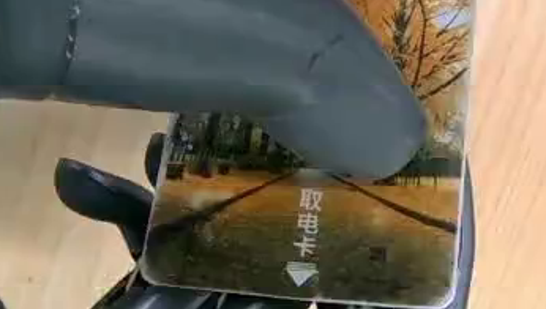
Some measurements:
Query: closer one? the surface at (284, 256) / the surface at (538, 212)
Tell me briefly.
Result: The surface at (284, 256) is closer.
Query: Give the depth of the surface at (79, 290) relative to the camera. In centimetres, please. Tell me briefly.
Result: 22.9 centimeters from the camera.
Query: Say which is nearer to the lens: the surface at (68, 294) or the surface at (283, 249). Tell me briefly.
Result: Closer: the surface at (283, 249)
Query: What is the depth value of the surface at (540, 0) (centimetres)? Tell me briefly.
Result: Approximately 24.4 centimeters.
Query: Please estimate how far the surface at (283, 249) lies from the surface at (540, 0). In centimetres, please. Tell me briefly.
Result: Roughly 16.7 centimeters.
